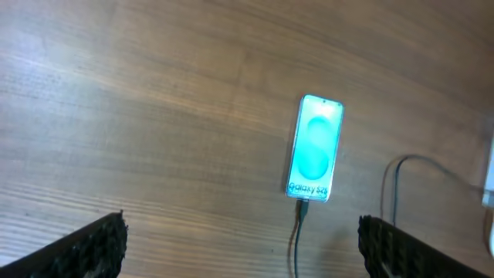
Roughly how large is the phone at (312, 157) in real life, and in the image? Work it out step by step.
Physical span ≈ 14.8 cm
Opposite edges: (306, 199), (323, 98)
Apparent span = √((323 - 306)² + (199 - 98)²) = 102 px
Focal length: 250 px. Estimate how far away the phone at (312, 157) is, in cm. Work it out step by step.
Distance from the camera = focal length · physical span / apparent span = 250 · 14.8 / 102 = 36.3 cm
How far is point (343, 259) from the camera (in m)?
0.390
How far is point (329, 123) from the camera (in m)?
0.369
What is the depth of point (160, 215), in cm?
31.0
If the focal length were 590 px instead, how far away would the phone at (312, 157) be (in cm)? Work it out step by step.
Distance from the camera = focal length · physical span / apparent span = 590 · 14.8 / 102 = 85.6 cm
